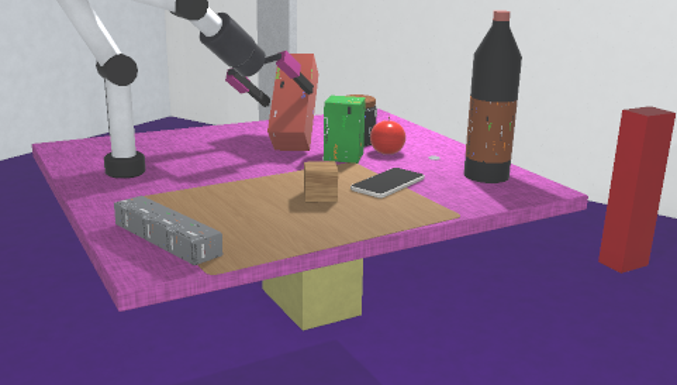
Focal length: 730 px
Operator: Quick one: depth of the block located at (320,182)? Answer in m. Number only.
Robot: 1.24
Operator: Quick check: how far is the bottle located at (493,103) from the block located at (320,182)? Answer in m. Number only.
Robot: 0.35
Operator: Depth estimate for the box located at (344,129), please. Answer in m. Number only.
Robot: 1.44
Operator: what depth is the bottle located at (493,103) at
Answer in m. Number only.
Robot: 1.31
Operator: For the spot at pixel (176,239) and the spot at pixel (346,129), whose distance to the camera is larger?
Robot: spot at pixel (346,129)
